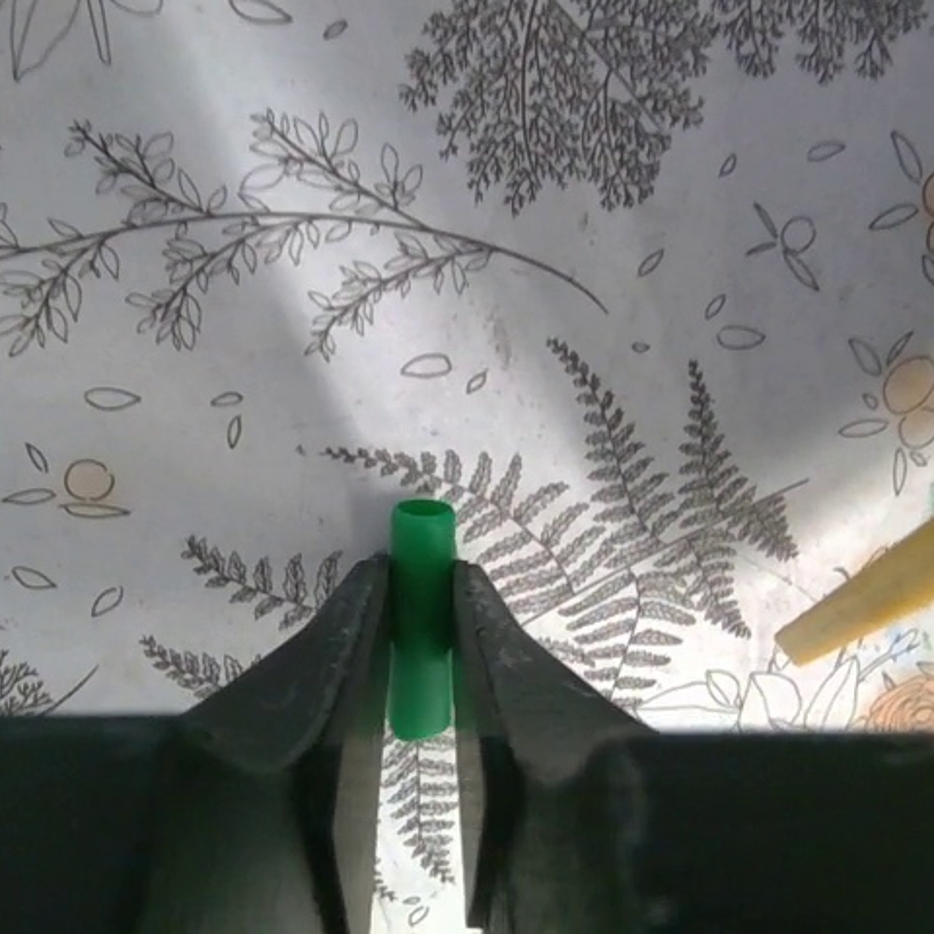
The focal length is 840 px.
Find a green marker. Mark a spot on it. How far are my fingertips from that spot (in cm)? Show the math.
Where the fingertips would meet: at (417, 581), depth ≈ 14.9 cm
Green marker: at (423, 516), depth ≈ 14.3 cm
Ahead = object depth − fingertip depth = 14.3 − 14.9 = -0.6 cm
Right of the fingertips ≈ 0.1 cm
Down from the fingertips ≈ -1.2 cm
Distance = √(ahead² + right² + down²) = √((-0.6)² + 0.1² + (-1.2)²) = 1.3 cm
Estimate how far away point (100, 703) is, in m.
0.147
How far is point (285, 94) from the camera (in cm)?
12.6
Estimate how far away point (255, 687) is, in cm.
8.8
